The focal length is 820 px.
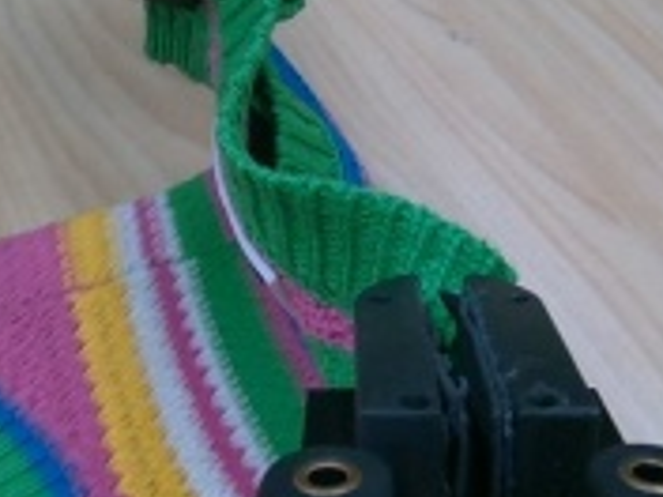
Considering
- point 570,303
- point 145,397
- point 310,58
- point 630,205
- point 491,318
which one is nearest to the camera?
point 491,318

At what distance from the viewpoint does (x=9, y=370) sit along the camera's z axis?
8.43 inches

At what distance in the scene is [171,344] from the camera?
0.716 ft

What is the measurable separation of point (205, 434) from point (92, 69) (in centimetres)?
15.3

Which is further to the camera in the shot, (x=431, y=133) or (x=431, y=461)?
(x=431, y=133)

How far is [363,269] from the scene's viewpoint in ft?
0.46

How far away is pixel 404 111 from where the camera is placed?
288 mm

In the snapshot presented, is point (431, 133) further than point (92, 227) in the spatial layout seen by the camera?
Yes

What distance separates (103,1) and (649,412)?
246mm

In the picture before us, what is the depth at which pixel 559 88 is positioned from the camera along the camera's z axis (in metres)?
0.30

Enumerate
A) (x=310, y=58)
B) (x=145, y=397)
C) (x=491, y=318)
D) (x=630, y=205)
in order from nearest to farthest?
(x=491, y=318) → (x=145, y=397) → (x=630, y=205) → (x=310, y=58)

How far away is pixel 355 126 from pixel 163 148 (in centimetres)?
6.4

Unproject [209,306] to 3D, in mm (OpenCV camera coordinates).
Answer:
(-33, 16, 225)

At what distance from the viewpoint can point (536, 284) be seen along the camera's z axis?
0.784 ft

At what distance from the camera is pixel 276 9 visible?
0.17 m

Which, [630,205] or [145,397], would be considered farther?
[630,205]

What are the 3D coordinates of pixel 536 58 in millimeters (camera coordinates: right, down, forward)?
(78, -72, 309)

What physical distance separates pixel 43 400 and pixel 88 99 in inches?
4.64

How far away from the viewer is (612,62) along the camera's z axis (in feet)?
1.01

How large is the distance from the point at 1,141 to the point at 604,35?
224 mm

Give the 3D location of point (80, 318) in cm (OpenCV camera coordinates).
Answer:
(-6.7, 1.9, 22.4)

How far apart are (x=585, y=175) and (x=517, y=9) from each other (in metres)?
0.09

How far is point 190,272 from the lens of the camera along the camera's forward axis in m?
0.23
